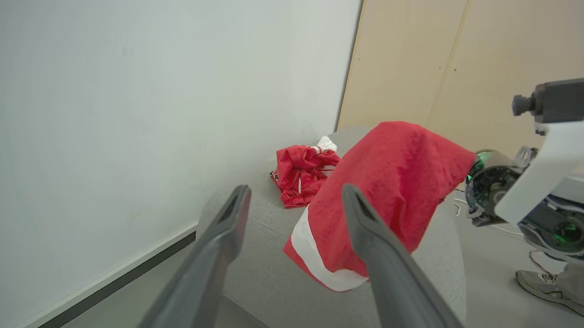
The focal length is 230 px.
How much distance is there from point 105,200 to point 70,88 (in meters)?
0.253

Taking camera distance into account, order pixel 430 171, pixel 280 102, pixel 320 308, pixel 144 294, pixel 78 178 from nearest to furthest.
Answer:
pixel 430 171
pixel 320 308
pixel 78 178
pixel 144 294
pixel 280 102

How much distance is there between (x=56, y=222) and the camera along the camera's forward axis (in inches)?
17.36

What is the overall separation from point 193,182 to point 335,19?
3.662ft

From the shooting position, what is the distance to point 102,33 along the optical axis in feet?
1.417

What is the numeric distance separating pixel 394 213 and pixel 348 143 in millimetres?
633

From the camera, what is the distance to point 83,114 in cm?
44.0

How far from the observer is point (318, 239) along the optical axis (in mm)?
261

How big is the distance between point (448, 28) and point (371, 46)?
399 millimetres

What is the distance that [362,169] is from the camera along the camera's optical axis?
0.233 m

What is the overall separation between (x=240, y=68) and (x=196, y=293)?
0.807 meters

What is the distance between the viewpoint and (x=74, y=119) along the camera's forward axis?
42.9cm

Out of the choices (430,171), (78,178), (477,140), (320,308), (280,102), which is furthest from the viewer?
(477,140)

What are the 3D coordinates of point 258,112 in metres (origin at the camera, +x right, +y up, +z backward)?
(-0.134, 0.209, -0.924)

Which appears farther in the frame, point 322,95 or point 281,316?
point 322,95

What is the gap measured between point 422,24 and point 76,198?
5.384 ft

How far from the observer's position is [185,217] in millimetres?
754

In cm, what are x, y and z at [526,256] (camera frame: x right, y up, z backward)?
(102.8, -40.5, -92.4)

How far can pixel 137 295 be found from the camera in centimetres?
59.5

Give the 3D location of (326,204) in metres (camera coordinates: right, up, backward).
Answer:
(0.041, -0.047, -0.261)

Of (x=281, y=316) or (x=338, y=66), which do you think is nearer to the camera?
(x=281, y=316)

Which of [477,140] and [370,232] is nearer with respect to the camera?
[370,232]

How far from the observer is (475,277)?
79.7cm
